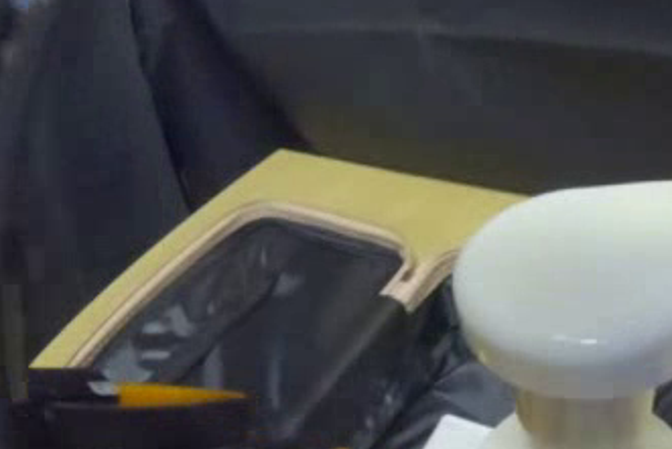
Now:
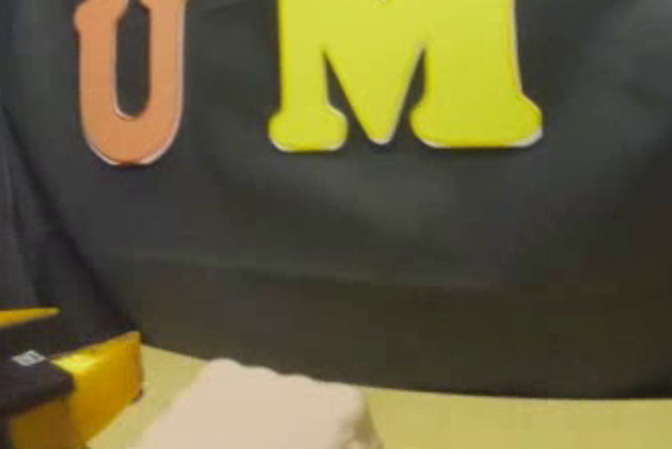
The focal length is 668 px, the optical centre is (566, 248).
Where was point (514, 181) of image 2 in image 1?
out of view
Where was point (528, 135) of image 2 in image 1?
out of view
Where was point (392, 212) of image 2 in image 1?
out of view
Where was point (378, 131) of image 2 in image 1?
out of view
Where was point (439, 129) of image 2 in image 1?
out of view
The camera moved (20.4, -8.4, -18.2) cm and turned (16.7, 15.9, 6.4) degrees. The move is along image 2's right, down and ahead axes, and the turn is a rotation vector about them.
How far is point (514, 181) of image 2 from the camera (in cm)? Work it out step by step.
In image 1: out of view, so can't triangulate
Estimated depth ≈ 75.4 cm
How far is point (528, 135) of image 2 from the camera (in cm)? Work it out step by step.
In image 1: out of view, so can't triangulate
Estimated depth ≈ 74.0 cm
